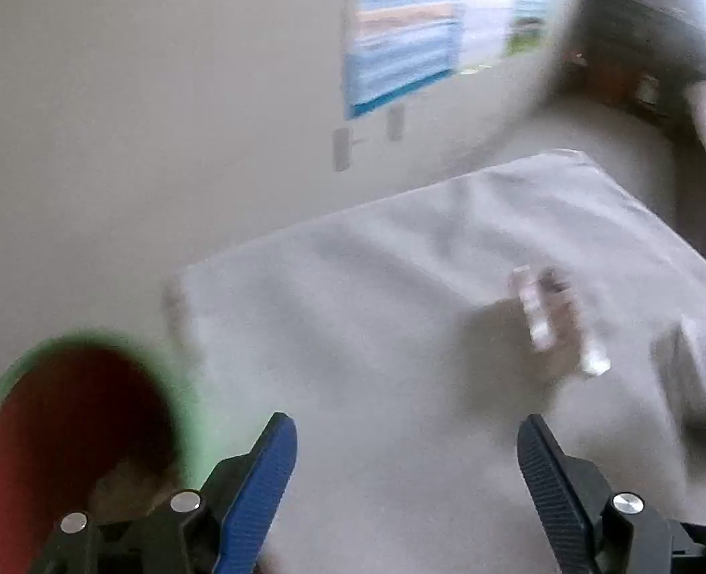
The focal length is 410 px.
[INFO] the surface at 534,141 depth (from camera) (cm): 147.1
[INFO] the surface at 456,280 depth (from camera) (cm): 34.0
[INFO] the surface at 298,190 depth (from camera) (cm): 66.4
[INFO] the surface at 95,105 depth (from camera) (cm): 32.7
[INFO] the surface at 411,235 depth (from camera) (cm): 38.0
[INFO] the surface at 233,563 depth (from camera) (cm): 6.5
